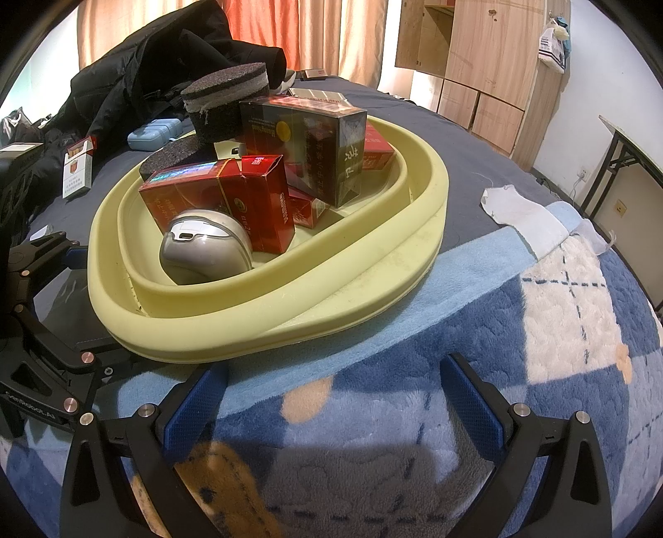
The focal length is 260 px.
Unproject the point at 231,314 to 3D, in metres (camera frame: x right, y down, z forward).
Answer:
(-0.036, 0.009, 0.081)

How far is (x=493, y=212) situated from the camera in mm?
181

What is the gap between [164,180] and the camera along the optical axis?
0.108 metres

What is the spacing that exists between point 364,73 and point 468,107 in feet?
2.764

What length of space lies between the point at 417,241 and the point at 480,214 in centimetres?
11.5

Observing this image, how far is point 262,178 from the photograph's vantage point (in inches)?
4.03

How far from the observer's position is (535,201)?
0.197 meters

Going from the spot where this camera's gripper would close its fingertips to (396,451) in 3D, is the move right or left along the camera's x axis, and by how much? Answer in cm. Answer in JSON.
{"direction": "right", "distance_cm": 2.4}

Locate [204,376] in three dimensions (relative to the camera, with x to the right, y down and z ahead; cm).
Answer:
(-5.3, 3.5, 8.8)

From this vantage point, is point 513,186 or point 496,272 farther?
point 513,186

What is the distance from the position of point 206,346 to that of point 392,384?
0.080m

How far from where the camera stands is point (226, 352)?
0.082 m

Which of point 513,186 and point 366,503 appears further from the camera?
point 513,186

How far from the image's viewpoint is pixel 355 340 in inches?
4.75

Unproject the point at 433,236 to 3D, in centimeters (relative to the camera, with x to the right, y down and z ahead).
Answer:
(4.3, -2.3, 10.9)

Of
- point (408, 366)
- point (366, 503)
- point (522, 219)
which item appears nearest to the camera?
point (366, 503)

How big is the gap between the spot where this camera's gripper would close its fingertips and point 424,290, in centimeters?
5.8

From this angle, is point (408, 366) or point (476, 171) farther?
point (476, 171)

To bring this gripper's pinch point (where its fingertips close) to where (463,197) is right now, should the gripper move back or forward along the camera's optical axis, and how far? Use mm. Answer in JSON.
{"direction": "forward", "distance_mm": 61}

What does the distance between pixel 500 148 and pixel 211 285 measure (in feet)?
5.683

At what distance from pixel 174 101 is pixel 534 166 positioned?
199.9cm

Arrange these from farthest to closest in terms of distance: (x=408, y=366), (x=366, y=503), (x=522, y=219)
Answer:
(x=522, y=219), (x=408, y=366), (x=366, y=503)

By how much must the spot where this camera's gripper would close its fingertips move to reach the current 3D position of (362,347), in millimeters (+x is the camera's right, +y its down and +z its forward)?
(10, -8, -10)

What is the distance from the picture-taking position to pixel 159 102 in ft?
0.823

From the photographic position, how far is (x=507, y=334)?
0.403 feet

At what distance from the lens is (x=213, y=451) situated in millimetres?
89

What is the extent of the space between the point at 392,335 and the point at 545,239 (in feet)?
0.507
